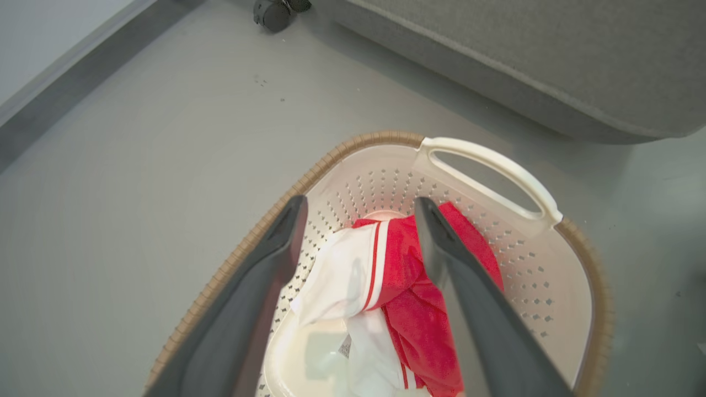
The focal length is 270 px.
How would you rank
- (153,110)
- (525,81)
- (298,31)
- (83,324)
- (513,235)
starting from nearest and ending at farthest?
(513,235)
(525,81)
(83,324)
(153,110)
(298,31)

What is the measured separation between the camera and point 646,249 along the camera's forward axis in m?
0.329

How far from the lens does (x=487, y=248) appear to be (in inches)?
10.08

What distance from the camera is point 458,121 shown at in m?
0.405

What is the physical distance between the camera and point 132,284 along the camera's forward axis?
339 millimetres

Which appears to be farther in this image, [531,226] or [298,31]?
[298,31]

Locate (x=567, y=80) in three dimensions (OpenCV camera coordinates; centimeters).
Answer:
(20.9, -10.7, 25.9)

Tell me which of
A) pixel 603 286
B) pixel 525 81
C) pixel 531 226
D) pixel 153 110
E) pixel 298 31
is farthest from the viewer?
pixel 298 31

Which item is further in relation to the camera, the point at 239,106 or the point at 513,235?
the point at 239,106

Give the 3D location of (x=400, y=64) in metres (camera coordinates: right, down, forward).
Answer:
(0.078, -0.208, 0.448)

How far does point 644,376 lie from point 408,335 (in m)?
0.290

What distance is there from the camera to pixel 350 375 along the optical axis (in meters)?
0.286

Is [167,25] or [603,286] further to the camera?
[167,25]

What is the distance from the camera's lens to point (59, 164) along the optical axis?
16.15 inches

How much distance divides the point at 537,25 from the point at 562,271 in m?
0.214

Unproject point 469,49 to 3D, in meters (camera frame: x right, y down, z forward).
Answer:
(0.129, -0.157, 0.300)

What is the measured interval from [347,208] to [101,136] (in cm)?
44.3

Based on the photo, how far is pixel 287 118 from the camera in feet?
1.379

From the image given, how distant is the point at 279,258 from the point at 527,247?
228 mm

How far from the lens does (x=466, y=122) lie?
1.326 feet

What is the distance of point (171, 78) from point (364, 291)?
48.5cm

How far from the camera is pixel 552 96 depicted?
281mm

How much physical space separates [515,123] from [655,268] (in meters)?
0.255
